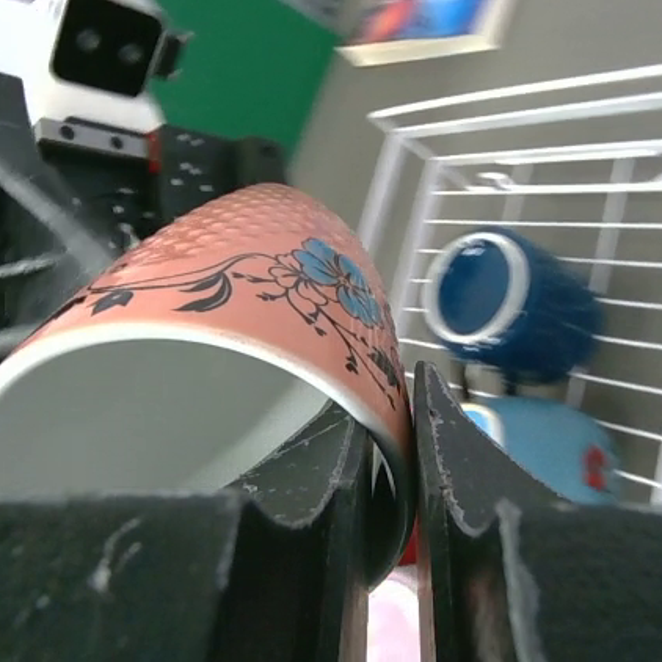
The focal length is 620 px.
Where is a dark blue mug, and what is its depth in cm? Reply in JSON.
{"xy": [504, 305], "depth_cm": 35.3}
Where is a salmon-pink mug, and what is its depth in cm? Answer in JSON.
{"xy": [181, 367], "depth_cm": 15.2}
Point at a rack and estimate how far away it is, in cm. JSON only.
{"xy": [634, 171], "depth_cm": 46.2}
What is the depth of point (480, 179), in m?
0.56
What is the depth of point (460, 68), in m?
0.64
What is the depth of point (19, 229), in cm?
20.9
